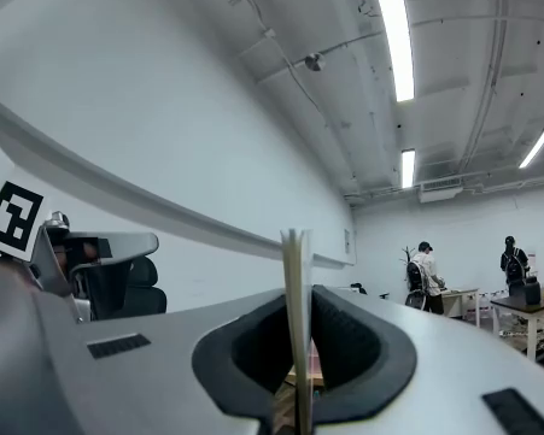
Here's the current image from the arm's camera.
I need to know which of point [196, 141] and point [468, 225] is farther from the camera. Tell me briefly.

Of the two, point [196, 141] and point [468, 225], the farther is point [468, 225].

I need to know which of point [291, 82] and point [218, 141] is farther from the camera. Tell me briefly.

Of the two, point [291, 82] and point [218, 141], the farther is point [291, 82].

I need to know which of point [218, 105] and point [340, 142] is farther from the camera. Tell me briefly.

Of the two, point [218, 105] and point [340, 142], the farther is point [340, 142].

